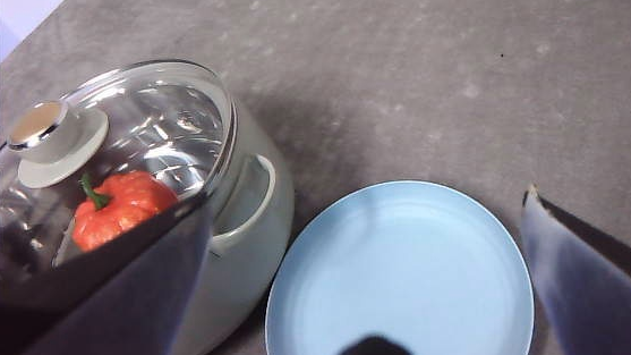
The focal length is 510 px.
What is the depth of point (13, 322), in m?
0.065
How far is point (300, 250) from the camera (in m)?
0.428
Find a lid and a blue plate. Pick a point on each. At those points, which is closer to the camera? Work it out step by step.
Lid: at (170, 113), depth: about 47.7 cm
Blue plate: at (407, 263), depth: about 41.4 cm
Comparison: 41.4 < 47.7
Closer to the camera: blue plate
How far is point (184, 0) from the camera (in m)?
0.796
